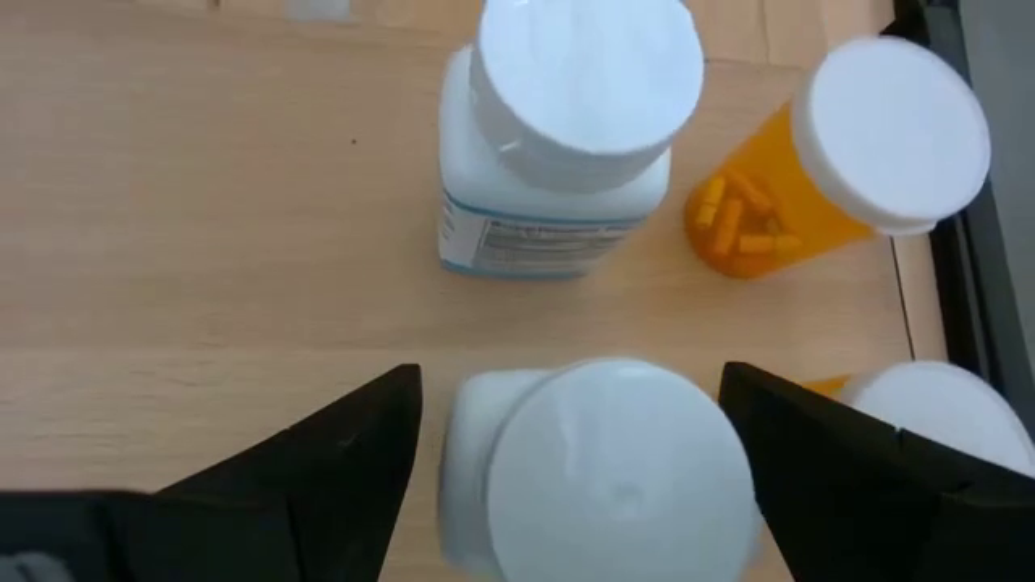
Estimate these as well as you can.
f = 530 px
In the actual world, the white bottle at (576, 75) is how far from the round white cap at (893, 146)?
7.6 cm
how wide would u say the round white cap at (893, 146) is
4.2 cm
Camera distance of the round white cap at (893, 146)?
11.0 cm
